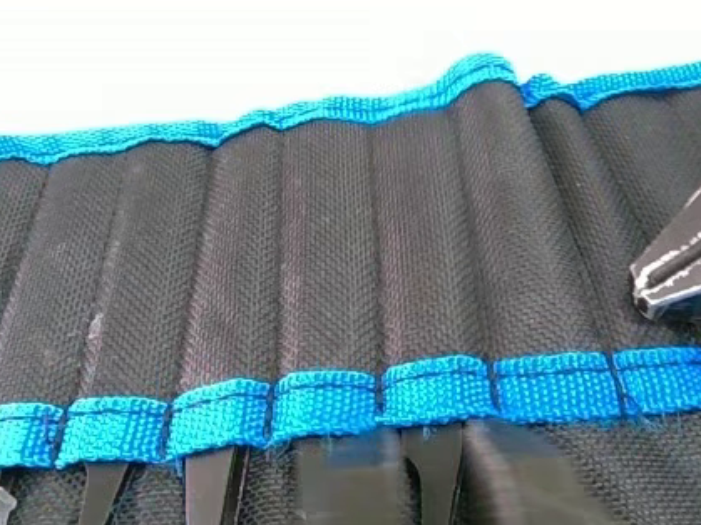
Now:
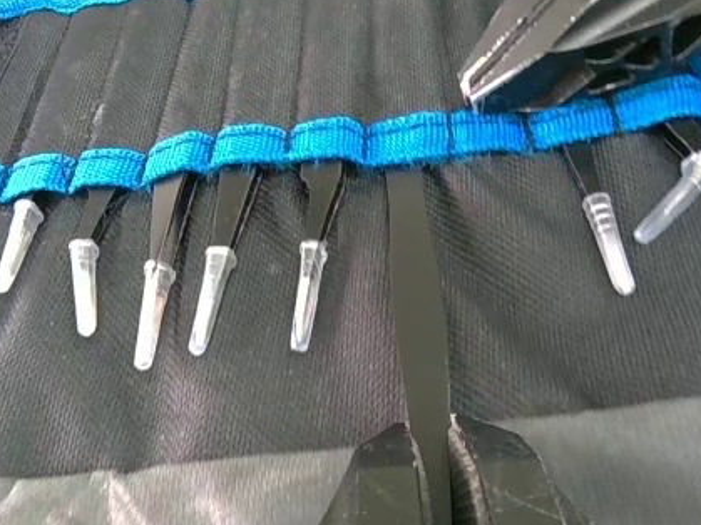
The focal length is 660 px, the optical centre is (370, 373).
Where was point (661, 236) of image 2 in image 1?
out of view
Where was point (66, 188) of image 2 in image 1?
[51, 460]
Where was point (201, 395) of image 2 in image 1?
out of view
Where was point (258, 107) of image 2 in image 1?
[330, 337]
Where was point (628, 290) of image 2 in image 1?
out of view
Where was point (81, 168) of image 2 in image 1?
[74, 429]
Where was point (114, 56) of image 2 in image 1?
[114, 236]
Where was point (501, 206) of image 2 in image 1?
out of view
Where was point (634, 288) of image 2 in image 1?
out of view
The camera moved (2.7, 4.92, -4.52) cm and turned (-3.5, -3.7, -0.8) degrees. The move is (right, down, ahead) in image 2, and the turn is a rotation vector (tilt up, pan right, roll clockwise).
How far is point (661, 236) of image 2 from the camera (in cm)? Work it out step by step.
Match in image 1: out of view, so can't triangulate
Depth ≈ 12.8 cm
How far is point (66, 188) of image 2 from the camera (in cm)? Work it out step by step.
Match in image 1: (51, 460)
Lens distortion: small
With the camera's turn undone = (51, 460) rotated by (3.5, 3.7, 0.8) degrees = (103, 413)
Shift in y = 413 - 188 = 225 px
Pixels from centre = 413 - 373 = 40 px
Depth = (focal length · move down - pixels from centre · move ahead) / shift = (660 · 4.92 - 40 · (-4.52)) / 225 = (3247.2 - (-180.8)) / 225 = 3428 / 225 = 15.2 cm
